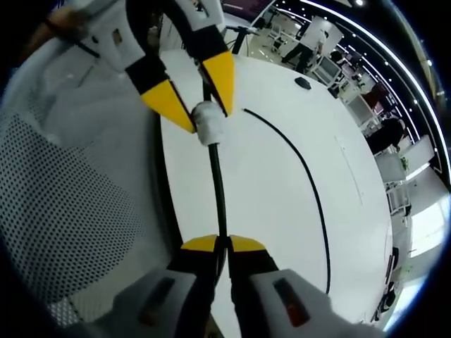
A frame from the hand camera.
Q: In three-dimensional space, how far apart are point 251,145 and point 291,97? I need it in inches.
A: 12.6 in
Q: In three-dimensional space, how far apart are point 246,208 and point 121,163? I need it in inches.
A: 8.2 in
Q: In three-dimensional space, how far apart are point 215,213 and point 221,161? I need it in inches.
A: 3.5 in
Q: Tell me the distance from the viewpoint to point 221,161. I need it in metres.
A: 0.249 m
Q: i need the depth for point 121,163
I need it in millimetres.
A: 189 mm
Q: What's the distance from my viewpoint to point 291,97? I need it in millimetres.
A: 441 mm
